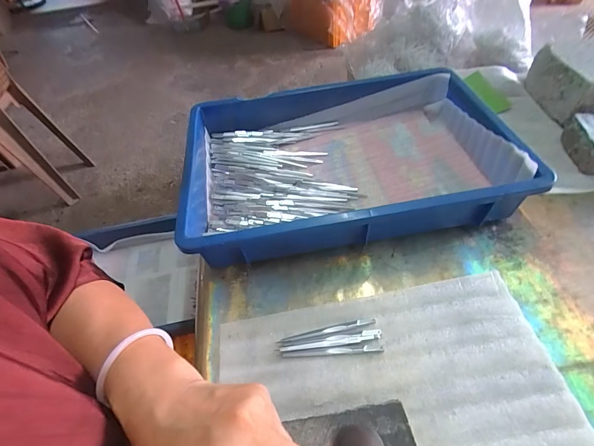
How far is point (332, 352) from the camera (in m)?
0.330
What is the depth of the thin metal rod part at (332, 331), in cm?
34.6
